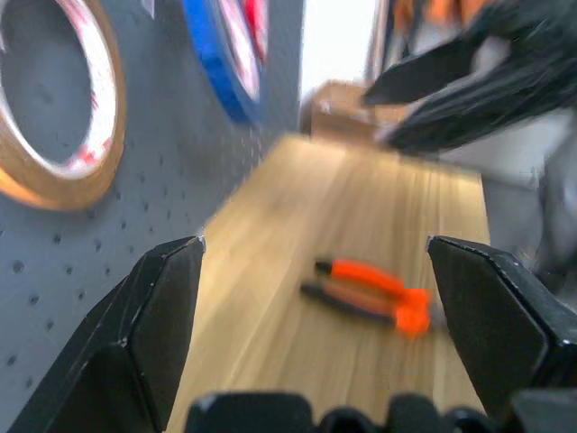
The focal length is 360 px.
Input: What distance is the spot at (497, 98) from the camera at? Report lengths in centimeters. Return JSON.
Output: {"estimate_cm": 14.0}
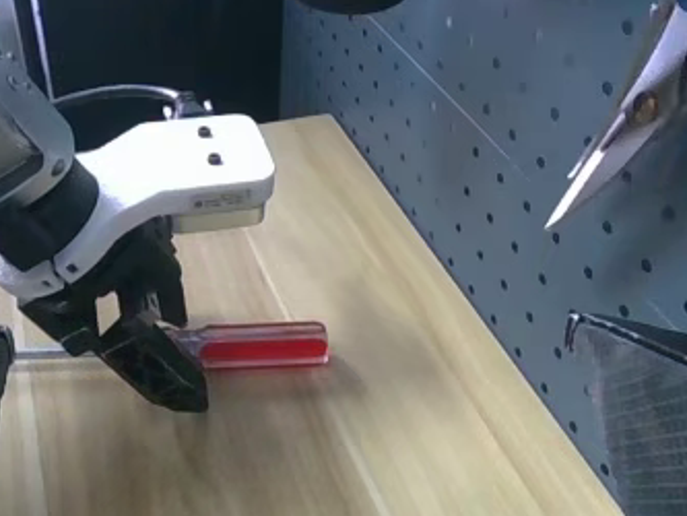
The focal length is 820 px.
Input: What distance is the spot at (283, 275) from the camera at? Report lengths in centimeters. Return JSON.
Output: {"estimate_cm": 46.5}
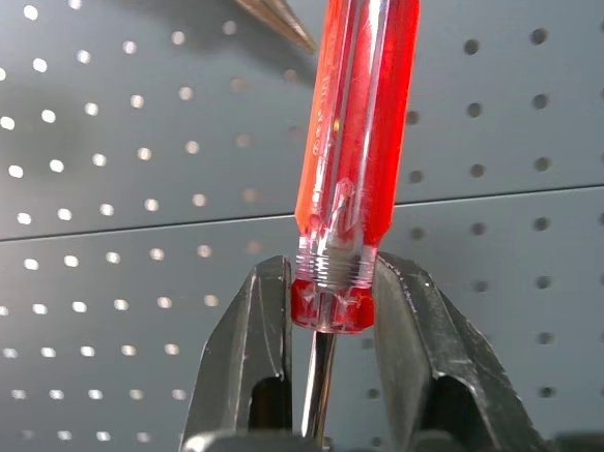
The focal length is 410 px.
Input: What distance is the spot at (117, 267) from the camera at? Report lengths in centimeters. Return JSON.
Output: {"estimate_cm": 18.4}
